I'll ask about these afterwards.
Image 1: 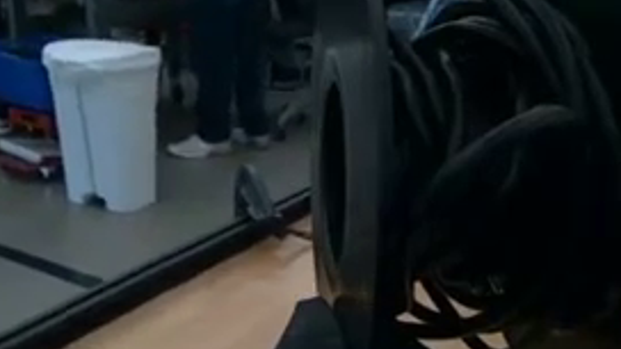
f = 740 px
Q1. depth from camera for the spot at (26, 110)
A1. 3.28 meters

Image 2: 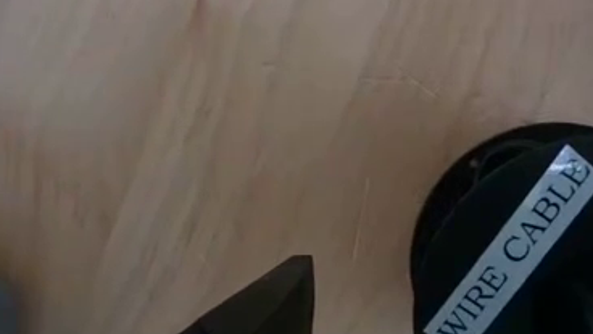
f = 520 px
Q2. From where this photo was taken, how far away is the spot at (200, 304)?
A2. 0.14 meters

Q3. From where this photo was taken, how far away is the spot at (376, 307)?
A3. 0.13 meters

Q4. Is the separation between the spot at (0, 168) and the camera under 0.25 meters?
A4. Yes

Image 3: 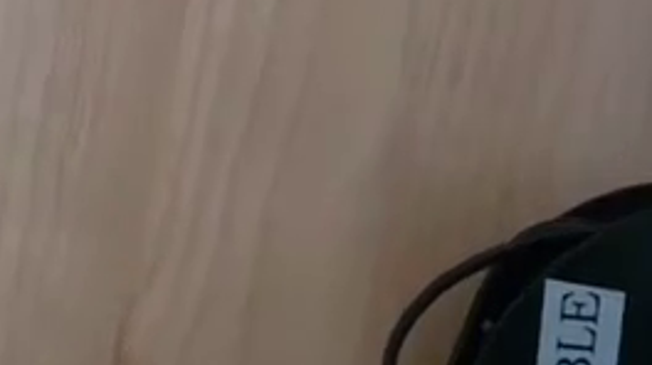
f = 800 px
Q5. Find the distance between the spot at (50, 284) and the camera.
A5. 0.15 meters

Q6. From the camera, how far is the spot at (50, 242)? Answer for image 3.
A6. 0.15 meters

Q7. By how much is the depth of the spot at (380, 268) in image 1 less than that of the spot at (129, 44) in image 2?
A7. 0.05 meters

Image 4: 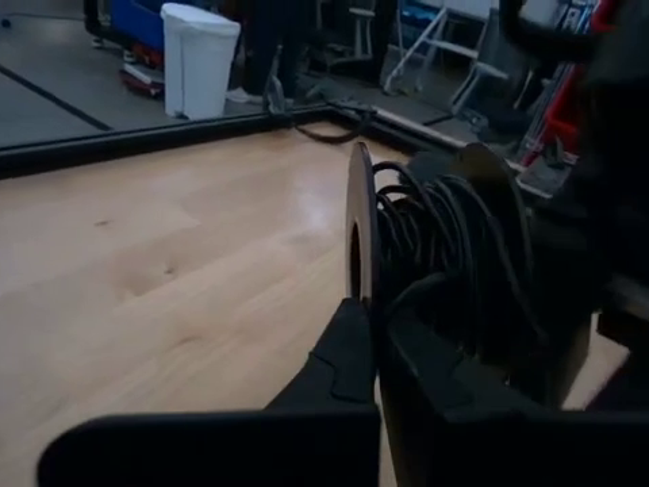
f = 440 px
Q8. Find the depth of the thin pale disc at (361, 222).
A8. 0.11 meters

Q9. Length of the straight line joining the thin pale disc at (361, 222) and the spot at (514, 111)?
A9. 3.30 meters

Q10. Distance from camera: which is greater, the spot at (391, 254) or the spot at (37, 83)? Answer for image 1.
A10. The spot at (37, 83)

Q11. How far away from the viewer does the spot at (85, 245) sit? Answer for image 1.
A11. 2.60 meters

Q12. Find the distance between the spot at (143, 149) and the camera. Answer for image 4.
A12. 0.42 meters

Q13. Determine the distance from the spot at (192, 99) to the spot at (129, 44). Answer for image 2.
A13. 0.02 meters

